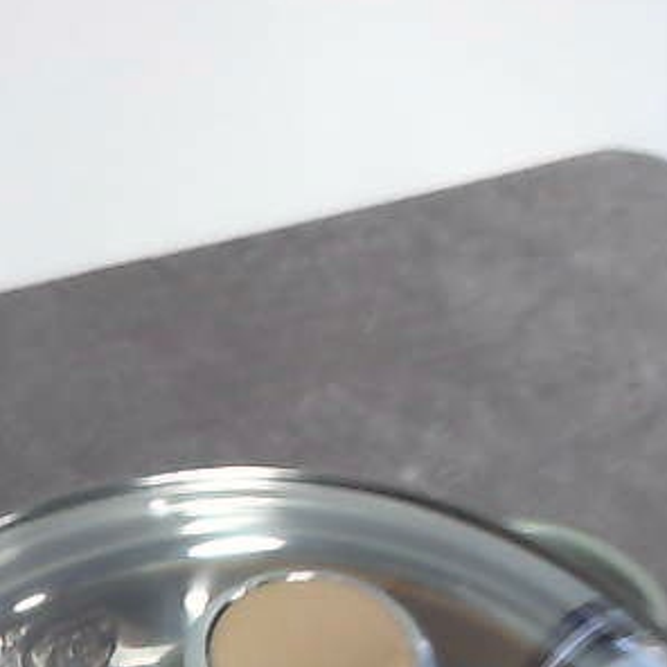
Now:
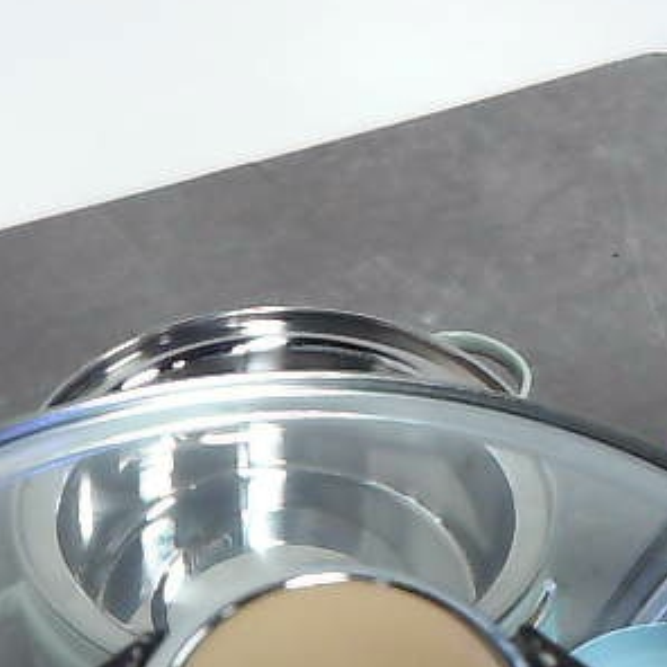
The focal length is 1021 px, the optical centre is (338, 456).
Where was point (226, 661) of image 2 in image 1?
moved
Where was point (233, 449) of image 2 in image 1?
out of view
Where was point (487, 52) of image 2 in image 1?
[436, 137]
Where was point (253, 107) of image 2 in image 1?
[152, 186]
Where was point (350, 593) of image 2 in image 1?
moved
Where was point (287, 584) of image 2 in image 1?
moved
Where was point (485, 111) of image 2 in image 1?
[434, 206]
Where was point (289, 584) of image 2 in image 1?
moved
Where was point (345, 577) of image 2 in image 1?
moved
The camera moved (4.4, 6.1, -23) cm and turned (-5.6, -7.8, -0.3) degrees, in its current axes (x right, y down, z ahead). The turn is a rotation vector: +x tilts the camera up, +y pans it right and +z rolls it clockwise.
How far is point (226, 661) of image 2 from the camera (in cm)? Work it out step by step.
Match in image 1: it moved, so can't triangulate
Depth by eye ~ 9.6 cm
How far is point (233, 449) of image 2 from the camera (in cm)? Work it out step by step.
Match in image 1: out of view, so can't triangulate
Depth by eye ~ 18.3 cm
